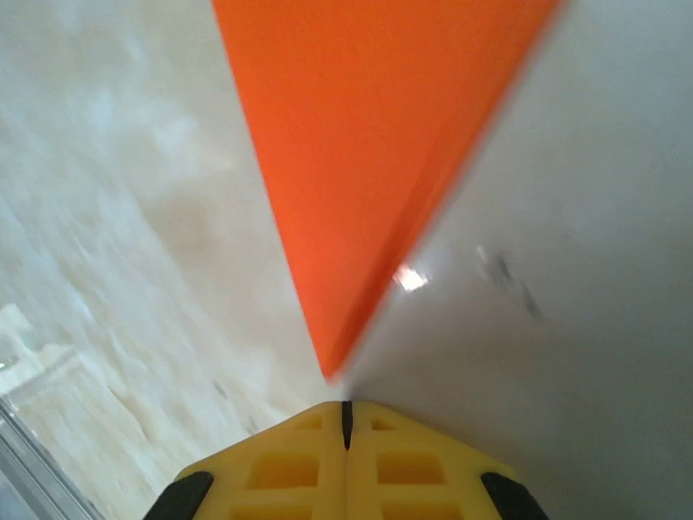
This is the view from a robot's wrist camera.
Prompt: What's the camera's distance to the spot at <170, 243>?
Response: ~11.1cm.

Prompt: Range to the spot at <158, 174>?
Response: ~10.6cm.

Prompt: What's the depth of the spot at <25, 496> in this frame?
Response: ~25.0cm.

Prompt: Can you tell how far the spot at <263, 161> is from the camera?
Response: ~8.8cm.

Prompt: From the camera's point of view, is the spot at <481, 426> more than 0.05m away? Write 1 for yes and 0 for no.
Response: 1

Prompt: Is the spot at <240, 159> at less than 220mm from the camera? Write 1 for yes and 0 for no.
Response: 1

